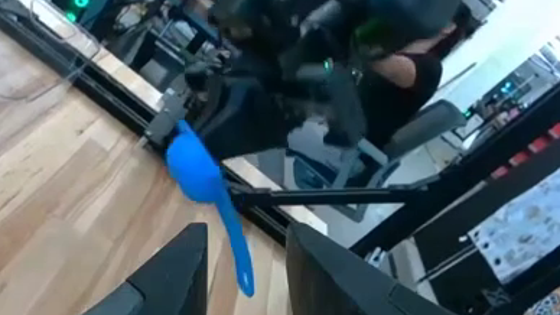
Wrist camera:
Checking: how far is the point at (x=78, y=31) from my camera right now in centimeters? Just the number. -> 80.5
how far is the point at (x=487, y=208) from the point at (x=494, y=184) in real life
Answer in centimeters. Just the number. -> 25.3
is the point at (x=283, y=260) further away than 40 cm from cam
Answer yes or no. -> yes
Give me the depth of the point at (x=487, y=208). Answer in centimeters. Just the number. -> 374.0
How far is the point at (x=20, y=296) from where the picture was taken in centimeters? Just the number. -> 41.4
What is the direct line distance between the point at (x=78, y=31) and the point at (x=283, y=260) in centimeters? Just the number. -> 54.7
